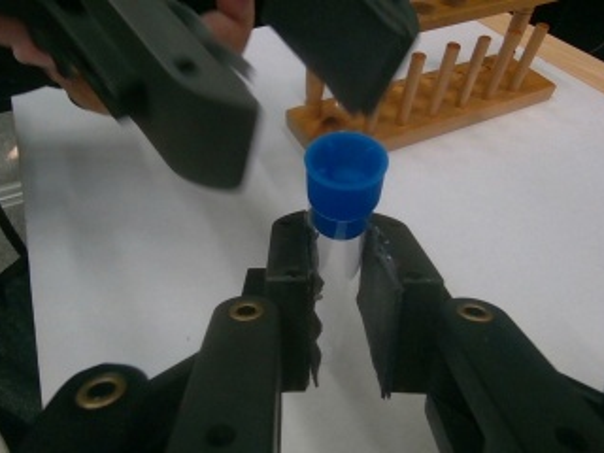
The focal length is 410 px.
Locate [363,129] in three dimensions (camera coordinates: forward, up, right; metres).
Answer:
(0.315, 0.074, 0.047)

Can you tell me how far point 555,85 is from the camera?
370 mm

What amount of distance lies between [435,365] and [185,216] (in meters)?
0.233

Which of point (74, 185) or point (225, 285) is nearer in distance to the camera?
point (225, 285)

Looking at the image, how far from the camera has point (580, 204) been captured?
0.967 feet

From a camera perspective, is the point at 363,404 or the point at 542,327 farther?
the point at 542,327

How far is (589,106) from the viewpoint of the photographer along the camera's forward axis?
0.376m

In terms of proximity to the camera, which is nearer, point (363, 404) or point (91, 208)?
point (363, 404)

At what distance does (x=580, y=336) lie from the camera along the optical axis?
8.98 inches

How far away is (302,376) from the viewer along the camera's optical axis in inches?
3.16

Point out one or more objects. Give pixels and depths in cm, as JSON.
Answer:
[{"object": "blue cap", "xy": [346, 178], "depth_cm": 6.9}, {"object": "wooden peg rack", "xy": [423, 104], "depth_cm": 34.4}]

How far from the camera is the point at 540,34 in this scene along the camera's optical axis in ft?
1.058

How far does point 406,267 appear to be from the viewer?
0.077 m

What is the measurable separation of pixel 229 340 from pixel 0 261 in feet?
4.062

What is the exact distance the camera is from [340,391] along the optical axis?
0.207 meters

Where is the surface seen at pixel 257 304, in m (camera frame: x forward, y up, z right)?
(0.071, -0.014, -0.008)

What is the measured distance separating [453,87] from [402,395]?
0.894 feet

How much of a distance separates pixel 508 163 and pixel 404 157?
0.266 feet
